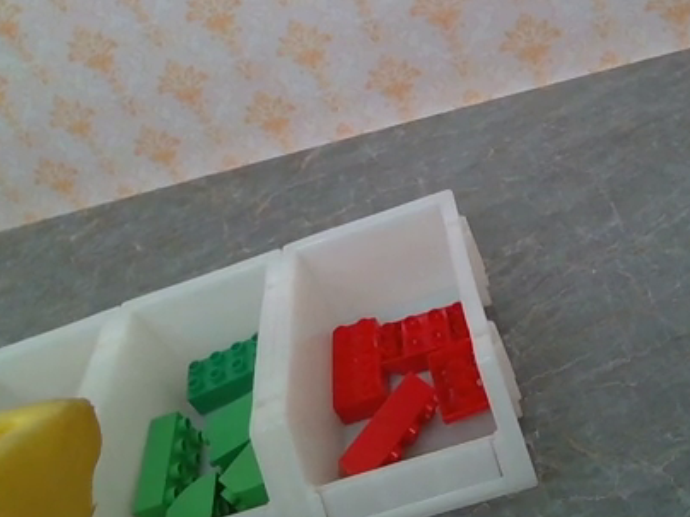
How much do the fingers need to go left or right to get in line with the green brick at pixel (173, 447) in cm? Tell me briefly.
Looks like 16.0 cm to the left.

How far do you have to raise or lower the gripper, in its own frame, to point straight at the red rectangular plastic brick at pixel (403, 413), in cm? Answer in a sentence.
In the gripper frame, the vertical correction needed to align with the red rectangular plastic brick at pixel (403, 413) is 20.5 cm down.

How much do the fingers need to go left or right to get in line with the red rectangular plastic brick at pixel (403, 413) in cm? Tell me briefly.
Looks like 1.8 cm to the left.

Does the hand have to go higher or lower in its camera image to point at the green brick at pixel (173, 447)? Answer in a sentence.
Head down to aim at the green brick at pixel (173, 447).

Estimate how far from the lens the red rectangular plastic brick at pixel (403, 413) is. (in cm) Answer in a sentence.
It's 37.0 cm away.

